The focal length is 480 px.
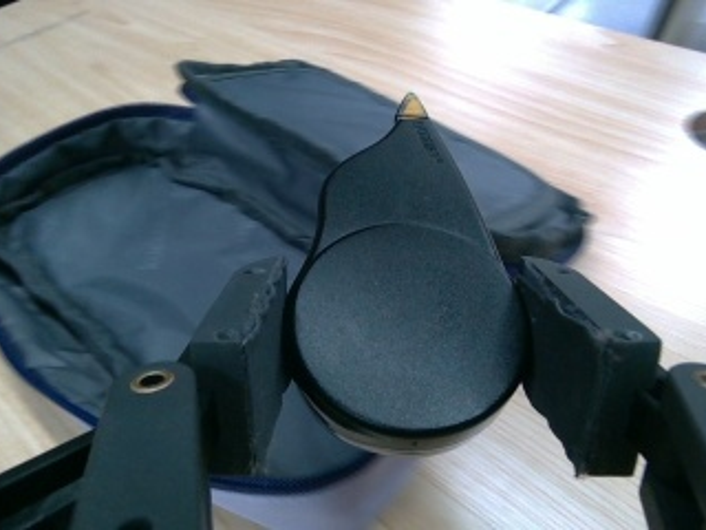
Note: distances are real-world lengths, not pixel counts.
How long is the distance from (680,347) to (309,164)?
0.166 meters

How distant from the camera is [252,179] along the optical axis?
9.29 inches

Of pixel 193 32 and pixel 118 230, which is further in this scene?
pixel 193 32

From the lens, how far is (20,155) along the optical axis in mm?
216

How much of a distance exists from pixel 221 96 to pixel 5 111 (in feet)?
0.628

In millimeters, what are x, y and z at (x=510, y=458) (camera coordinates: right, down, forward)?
(54, 67, 164)

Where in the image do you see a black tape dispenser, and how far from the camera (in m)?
(404, 299), 0.087 m

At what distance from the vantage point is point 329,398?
0.079 metres

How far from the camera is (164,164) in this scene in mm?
256

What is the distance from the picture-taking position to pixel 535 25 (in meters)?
0.355

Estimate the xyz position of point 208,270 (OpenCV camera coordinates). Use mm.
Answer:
(-64, 2, 214)

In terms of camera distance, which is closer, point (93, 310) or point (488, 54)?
point (93, 310)

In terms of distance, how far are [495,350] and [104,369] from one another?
15.8cm

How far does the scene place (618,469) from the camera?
7.1 cm

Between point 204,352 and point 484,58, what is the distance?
32.4cm

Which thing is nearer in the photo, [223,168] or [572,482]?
[572,482]

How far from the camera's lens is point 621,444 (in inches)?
2.76

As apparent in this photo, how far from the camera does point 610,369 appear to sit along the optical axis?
0.067 metres
